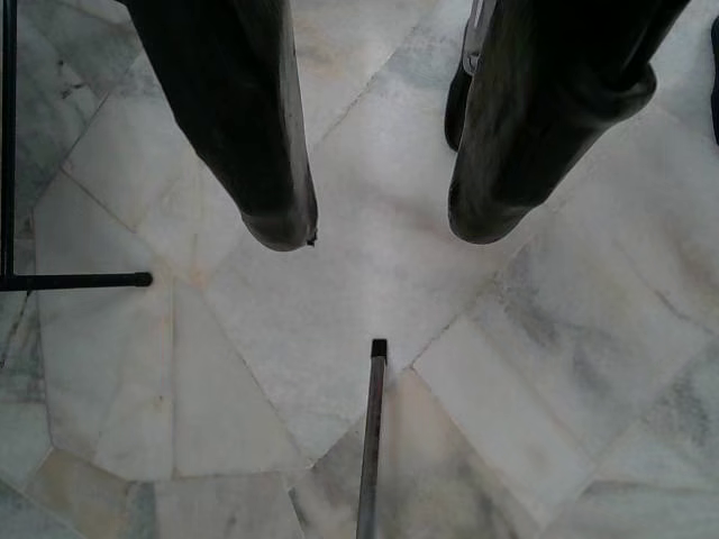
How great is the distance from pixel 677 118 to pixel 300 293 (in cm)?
55.6

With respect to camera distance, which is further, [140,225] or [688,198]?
[140,225]

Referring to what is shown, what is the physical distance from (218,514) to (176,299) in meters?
0.354

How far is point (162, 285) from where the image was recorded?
27.74 inches

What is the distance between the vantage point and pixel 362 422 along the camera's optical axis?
2.190 ft

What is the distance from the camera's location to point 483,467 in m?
0.650

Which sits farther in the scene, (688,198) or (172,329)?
(172,329)

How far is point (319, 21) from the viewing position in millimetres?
629

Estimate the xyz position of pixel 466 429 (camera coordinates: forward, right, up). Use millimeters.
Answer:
(649, 156, -218)

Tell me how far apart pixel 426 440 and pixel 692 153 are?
0.527 m

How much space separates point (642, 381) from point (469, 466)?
268mm

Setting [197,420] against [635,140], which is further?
[197,420]

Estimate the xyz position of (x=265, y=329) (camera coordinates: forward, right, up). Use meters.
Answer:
(0.681, -0.143, -0.076)

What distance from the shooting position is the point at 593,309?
0.609m

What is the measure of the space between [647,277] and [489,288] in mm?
207

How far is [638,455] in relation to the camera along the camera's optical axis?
24.23 inches

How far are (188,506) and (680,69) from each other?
3.128ft

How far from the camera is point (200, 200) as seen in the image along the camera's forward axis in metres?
0.687

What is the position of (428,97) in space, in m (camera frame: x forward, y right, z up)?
(0.619, 0.096, 0.255)

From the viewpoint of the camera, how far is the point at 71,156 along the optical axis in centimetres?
73.2

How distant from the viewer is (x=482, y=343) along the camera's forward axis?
636 millimetres
